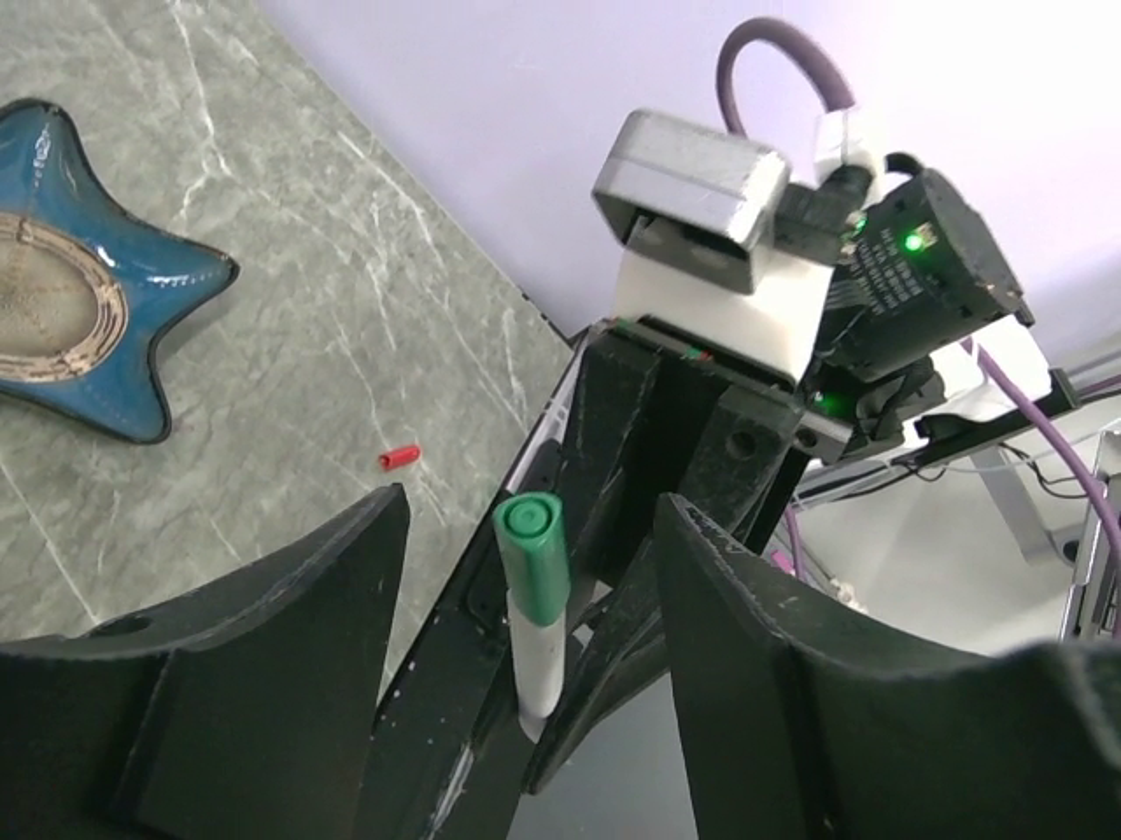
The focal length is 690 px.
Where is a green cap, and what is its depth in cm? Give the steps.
Pixel: (531, 517)
Opposite edges: (502, 564), (567, 555)
Span in the image = √((567 − 502)² + (564 − 555)²) = 66 px
Actual span ≈ 1.2 cm
Distance from the camera = focal length × actual span ÷ span in the image = 690 × 1.2 ÷ 66 = 12.5 cm
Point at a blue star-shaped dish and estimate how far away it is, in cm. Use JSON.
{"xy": [95, 280], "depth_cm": 40.0}
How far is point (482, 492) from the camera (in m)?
0.557
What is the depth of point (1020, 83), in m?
0.538
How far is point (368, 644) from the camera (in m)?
0.120
